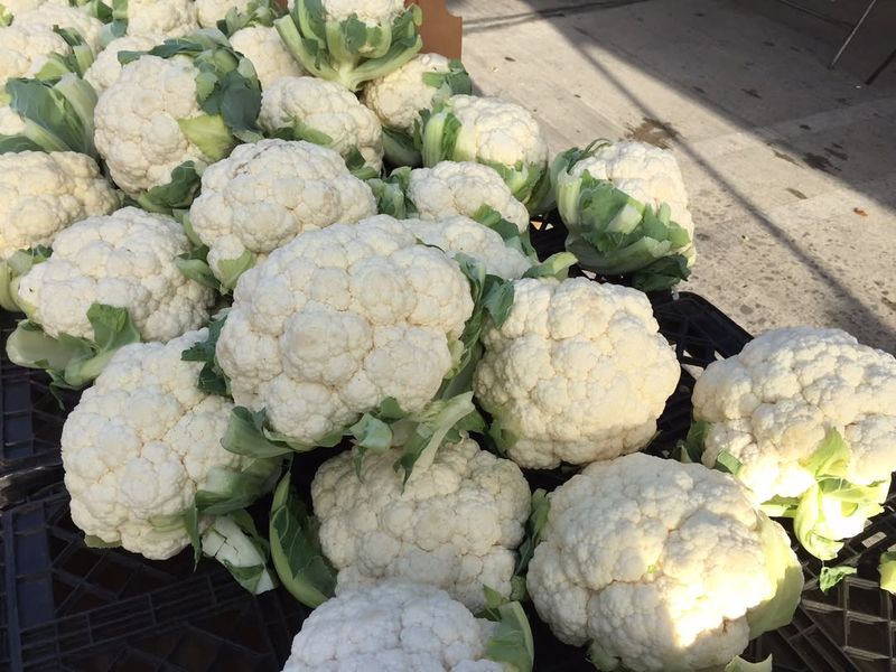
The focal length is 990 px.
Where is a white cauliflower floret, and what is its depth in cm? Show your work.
Pixel: (344, 327)
Opposite edges: (230, 376), (463, 276)
Size in the image = sqrt((463 - 230)^2 + (376 - 276)^2) = 254 px
Actual size ≈ 17.5 cm
Distance from the camera = focal length * actual size / size in the image = 990 * 17.5 / 254 = 68.2 cm
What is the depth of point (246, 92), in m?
0.93
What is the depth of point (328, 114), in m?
0.95
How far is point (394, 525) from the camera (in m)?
0.71
